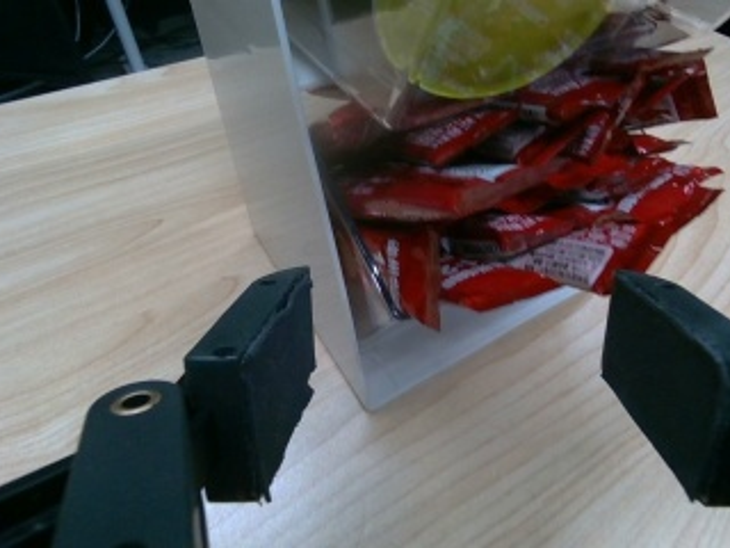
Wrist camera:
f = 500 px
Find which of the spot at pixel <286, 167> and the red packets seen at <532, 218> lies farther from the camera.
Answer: the spot at pixel <286, 167>
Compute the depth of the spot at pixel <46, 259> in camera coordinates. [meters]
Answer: 0.269 meters
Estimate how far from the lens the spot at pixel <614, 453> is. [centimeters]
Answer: 19.0 centimeters
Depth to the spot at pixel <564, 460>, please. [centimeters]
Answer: 18.9 centimeters
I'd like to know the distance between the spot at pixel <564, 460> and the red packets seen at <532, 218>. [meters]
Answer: 0.108 meters
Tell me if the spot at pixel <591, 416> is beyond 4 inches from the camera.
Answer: yes
